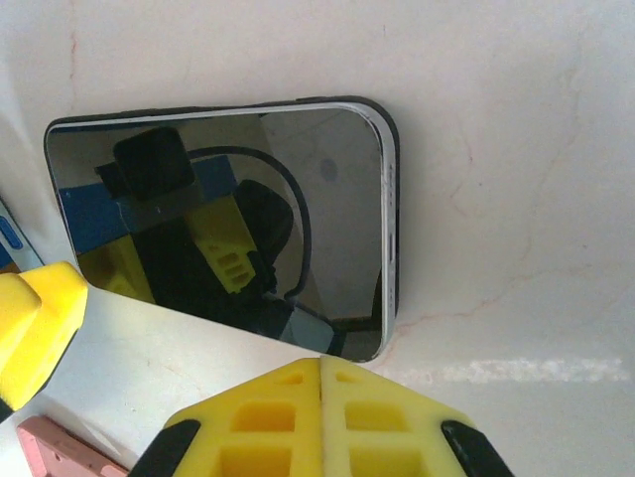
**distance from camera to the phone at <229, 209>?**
12.4 centimeters

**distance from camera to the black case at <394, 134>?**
10.1 centimeters

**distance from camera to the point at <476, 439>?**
5.9 centimeters

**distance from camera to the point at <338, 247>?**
10.7 centimeters

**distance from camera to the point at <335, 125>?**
9.5 centimeters

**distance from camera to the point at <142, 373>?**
19.9 centimeters

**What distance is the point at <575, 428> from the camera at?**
10.6 centimeters

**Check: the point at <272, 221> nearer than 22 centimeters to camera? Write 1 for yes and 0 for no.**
1

